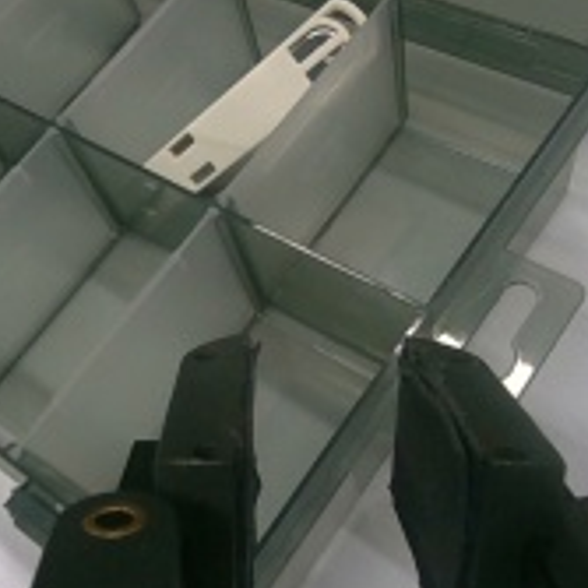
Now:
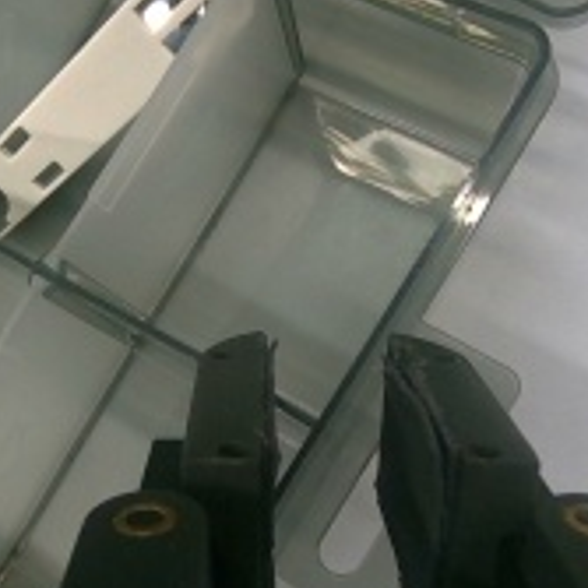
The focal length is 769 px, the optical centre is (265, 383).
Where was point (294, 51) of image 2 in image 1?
[401, 102]
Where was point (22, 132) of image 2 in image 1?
[189, 137]
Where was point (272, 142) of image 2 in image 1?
[380, 168]
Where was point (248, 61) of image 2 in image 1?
[368, 93]
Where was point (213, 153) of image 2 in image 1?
[334, 161]
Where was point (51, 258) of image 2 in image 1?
[220, 196]
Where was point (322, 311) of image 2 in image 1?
[412, 290]
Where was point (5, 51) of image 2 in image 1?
[178, 87]
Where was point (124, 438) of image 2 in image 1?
hidden
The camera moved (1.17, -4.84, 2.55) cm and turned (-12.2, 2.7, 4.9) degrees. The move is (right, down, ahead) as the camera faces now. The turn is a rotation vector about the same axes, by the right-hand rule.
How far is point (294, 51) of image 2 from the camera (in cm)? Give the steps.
Match in image 1: (401, 102)
Lens distortion: small
With the camera's turn undone = (401, 102) rotated by (12.2, -2.7, -4.9) degrees = (342, -110)
Parallax in y = -110 - 51 = -161 px
Pixels from centre = -110 - 383 = -493 px
Depth = (focal length × move down - pixels from centre × move ahead) / parallax = (769 × (-4.84) - (-493) × 2.55) / (-161) = (-3721.96 - (-1257.15)) / (-161) = -2464.81 / (-161) = 15.3 cm
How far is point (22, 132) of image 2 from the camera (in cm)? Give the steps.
Match in image 1: (189, 137)
Lens distortion: small
With the camera's turn undone = (189, 137) rotated by (12.2, -2.7, -4.9) degrees = (112, -52)
Parallax in y = -52 - 132 = -184 px
Pixels from centre = -52 - 383 = -435 px
Depth = (focal length × move down - pixels from centre × move ahead) / parallax = (769 × (-4.84) - (-435) × 2.55) / (-184) = (-3721.96 - (-1109.25)) / (-184) = -2612.71 / (-184) = 14.2 cm
